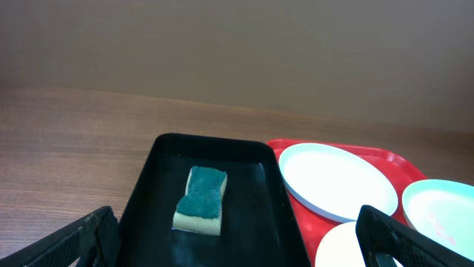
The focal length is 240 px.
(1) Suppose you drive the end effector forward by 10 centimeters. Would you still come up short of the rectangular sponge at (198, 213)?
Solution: Yep
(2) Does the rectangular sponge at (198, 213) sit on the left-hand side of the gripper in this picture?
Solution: Yep
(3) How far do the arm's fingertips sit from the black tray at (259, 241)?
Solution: The black tray at (259, 241) sits 21.1 centimeters from the gripper's fingertips.
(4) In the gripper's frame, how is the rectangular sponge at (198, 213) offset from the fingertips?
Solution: Using the gripper's own axes, the move from the fingertips to the rectangular sponge at (198, 213) is 4.3 centimeters left, 12.6 centimeters down and 13.1 centimeters forward.
